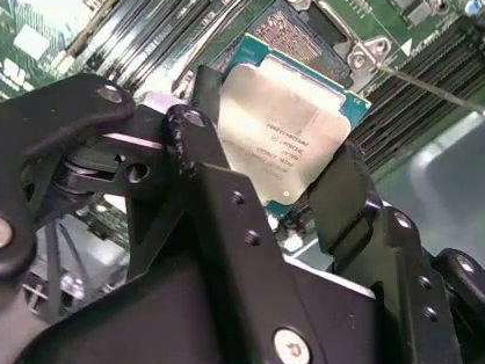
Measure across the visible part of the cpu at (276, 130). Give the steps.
True span: about 4.0 cm
Endpoints: (221, 97), (328, 162)
Span in pixels = sqrt((328 - 221)^2 + (162 - 97)^2) = 125 px
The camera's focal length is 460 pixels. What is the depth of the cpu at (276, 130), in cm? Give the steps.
Distance = focal length * true span / span in pixels = 460 * 4.0 / 125 = 14.7 cm
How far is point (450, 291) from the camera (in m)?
0.108
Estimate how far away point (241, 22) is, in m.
0.216
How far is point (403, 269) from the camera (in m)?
0.095
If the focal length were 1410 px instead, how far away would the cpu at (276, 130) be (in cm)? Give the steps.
Distance = focal length * true span / span in pixels = 1410 * 4.0 / 125 = 45.1 cm
